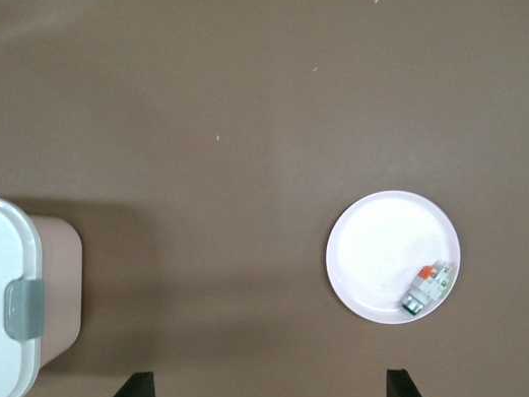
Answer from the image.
Which direction, up or down in its own view, must the hand go to point right at the white plate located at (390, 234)? -> Up.
Estimate the left/right move needed to align the gripper with the white plate. Roughly is fine. -> Right by 147 millimeters.
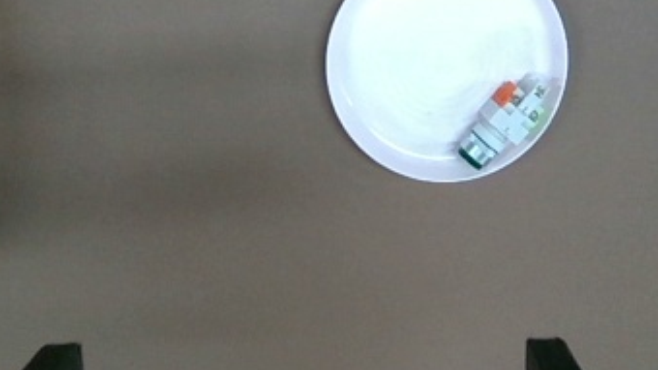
Which direction, up or down in its own view, must the hand go to point right at the white plate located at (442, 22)? -> Up.
Estimate the left/right move needed to align the gripper with the white plate. Roughly is fine. -> Right by 82 millimeters.
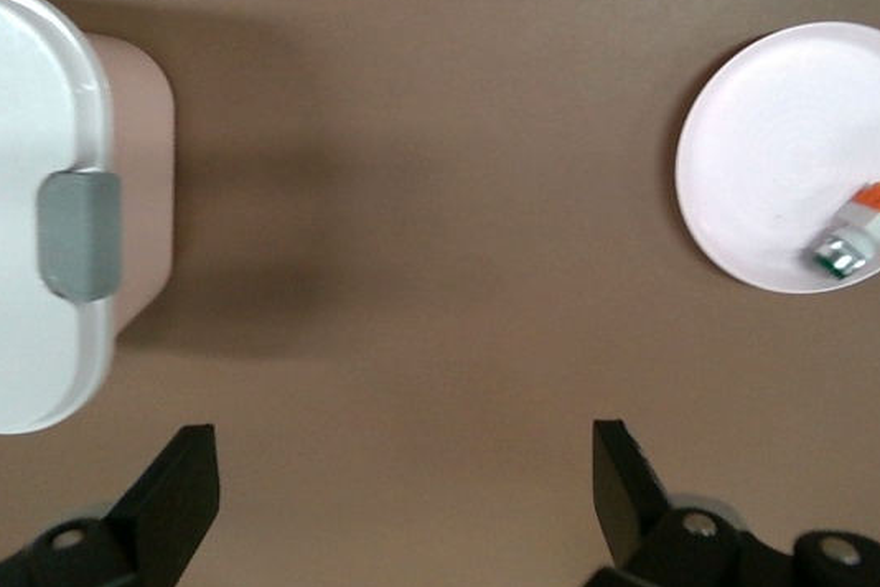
Which direction, up or down in its own view, must the hand go to point right at the white plate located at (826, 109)? -> Up.
Estimate the left/right move needed to align the gripper with the white plate. Roughly is fine. -> Right by 275 millimeters.
